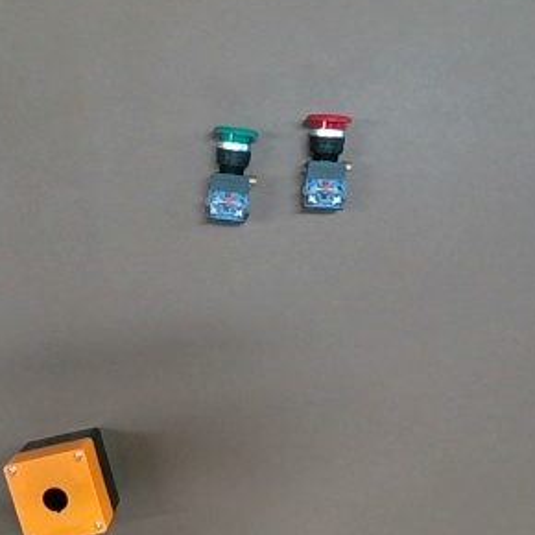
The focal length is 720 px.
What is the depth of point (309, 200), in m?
0.60
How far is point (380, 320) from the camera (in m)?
0.65
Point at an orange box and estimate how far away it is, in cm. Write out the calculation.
Pixel: (59, 478)
Opposite edges: (13, 502), (111, 475)
Size in the image = sqrt((111 - 13)**2 + (502 - 475)**2) = 102 px
Real size ~ 8.6 cm
Depth = focal length * real size / size in the image = 720 * 8.6 / 102 = 60.7 cm
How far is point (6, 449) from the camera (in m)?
0.67
